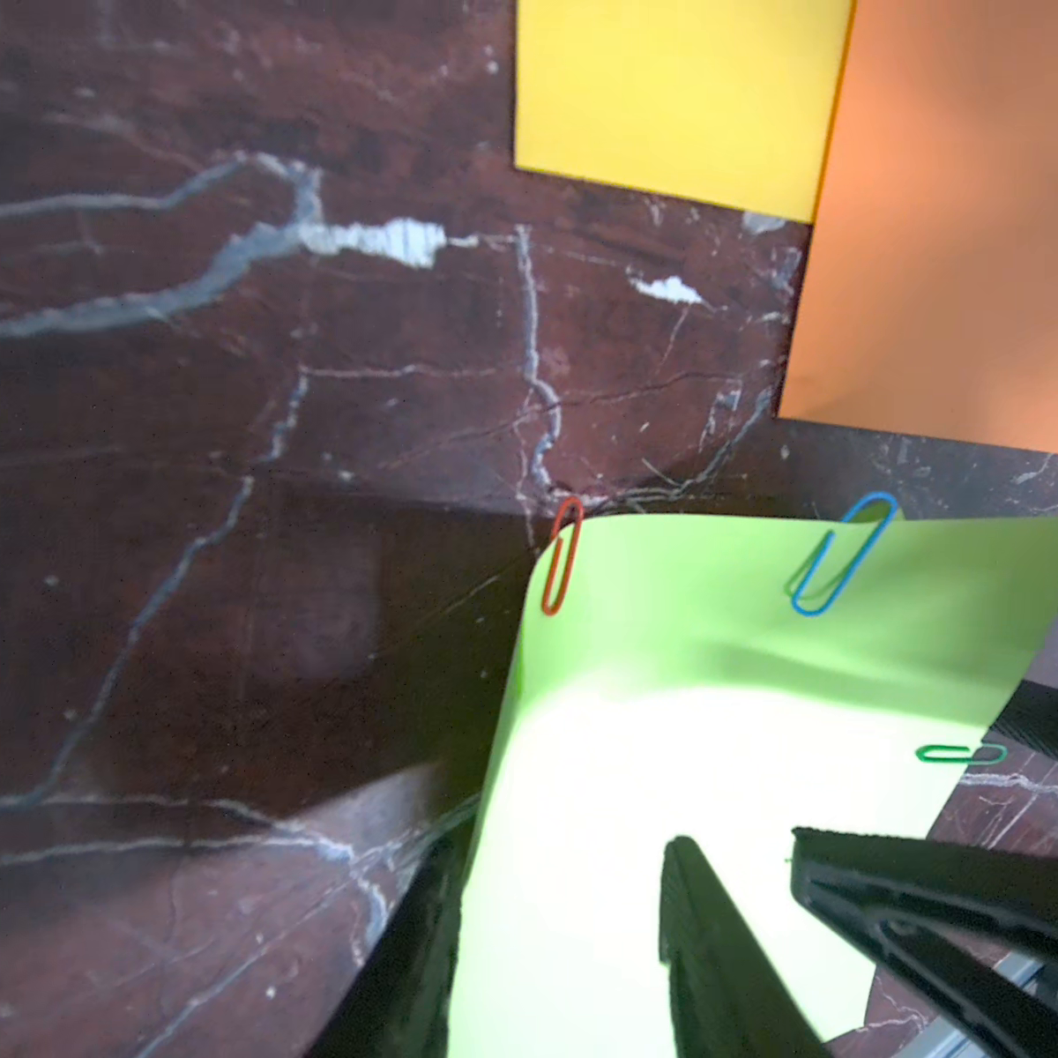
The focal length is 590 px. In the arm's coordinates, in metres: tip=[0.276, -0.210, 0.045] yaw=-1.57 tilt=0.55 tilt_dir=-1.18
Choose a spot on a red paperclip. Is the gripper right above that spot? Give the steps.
Red paperclip: pixel (574, 501)
Spot straight below the gripper: (494, 759)
Error right in the image ≈ 0.018 m
Error up in the image ≈ 0.048 m
Image right, in the arm's axes = (cos(yaw), sin(yaw)) = (cos(-1.57), sin(-1.57)) = (0.001, -1.000)
Image up, in the arm's axes = (-sin(yaw), cos(yaw)) = (1.000, 0.001)
Move = error right * image right + error up * image up = 0.018 * (0.001, -1.000) + 0.048 * (1.000, 0.001) = (0.048, -0.018) m
Target = tip + move = (0.276, -0.210) + (0.048, -0.018) = (0.324, -0.228) m
Length of the move = sqrt(0.048^2 + (-0.018)^2) = 0.051 m
Lined up (within 0.02 m)? 0.051 >= 0.02, so no
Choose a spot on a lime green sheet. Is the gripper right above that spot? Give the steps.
Lime green sheet: pixel (703, 714)
Spot straight below the gripper: (494, 759)
Error right in the image ≈ 0.051 m
Error up in the image ≈ -0.004 m
Image right, in the arm's axes = (cos(yaw), sin(yaw)) = (cos(-1.57), sin(-1.57)) = (0.001, -1.000)
Image up, in the arm's axes = (-sin(yaw), cos(yaw)) = (1.000, 0.001)
Move = error right * image right + error up * image up = 0.051 * (0.001, -1.000) + (-0.004) * (1.000, 0.001) = (-0.004, -0.051) m
Target = tip + move = (0.276, -0.210) + (-0.004, -0.051) = (0.272, -0.261) m
Length of the move = sqrt((-0.004)^2 + (-0.051)^2) = 0.051 m
Lined up (within 0.02 m)? 0.051 >= 0.02, so no
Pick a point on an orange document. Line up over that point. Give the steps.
Orange document: pixel (1009, 108)
Spot straight below the gripper: (494, 759)
Error right in the image ≈ 0.136 m
Error up in the image ≈ 0.127 m
Image right, in the arm's axes = (cos(yaw), sin(yaw)) = (cos(-1.57), sin(-1.57)) = (0.001, -1.000)
Image up, in the arm's axes = (-sin(yaw), cos(yaw)) = (1.000, 0.001)
Move = error right * image right + error up * image up = 0.136 * (0.001, -1.000) + 0.127 * (1.000, 0.001) = (0.127, -0.136) m
Target = tip + move = (0.276, -0.210) + (0.127, -0.136) = (0.403, -0.346) m
Length of the move = sqrt(0.127^2 + (-0.136)^2) = 0.186 m
Lined up to begin with (within 0.02 m)? 0.186 >= 0.02, so no
